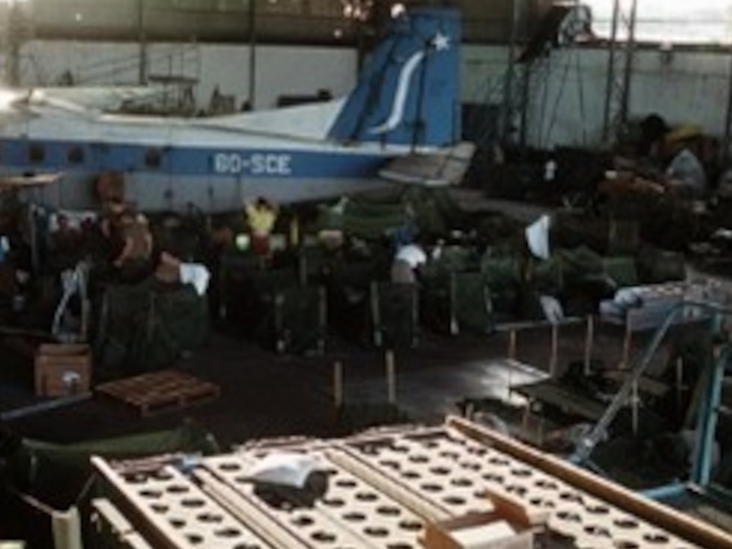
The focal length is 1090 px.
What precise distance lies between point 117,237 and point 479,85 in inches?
821

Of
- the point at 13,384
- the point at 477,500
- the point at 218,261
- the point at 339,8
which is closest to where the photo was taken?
the point at 477,500

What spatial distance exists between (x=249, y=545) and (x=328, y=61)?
35476 mm

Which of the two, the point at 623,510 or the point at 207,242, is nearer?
the point at 623,510

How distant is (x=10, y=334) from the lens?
598 inches

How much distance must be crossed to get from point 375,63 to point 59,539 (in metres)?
16.4

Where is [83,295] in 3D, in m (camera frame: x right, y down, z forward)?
(-3.83, 0.28, 14.76)

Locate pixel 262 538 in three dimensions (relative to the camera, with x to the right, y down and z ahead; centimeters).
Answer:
(-35, 90, 366)

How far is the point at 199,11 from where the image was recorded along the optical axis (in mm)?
35208

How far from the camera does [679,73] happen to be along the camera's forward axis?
2874 centimetres

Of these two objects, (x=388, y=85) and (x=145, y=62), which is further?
(x=145, y=62)

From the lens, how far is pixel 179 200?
20.9m

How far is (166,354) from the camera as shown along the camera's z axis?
1437 cm

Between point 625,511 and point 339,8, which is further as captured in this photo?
point 339,8

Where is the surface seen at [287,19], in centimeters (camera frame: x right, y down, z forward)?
(-265, -853, 3721)

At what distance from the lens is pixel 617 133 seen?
98.6ft

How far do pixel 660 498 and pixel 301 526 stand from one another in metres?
2.50

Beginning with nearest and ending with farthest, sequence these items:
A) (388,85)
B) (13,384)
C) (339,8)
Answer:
(13,384), (388,85), (339,8)

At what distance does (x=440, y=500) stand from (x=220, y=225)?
16.4 metres

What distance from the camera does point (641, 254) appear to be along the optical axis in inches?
752

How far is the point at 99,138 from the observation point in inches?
788

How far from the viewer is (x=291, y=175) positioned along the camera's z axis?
832 inches

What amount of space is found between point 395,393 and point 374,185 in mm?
9115
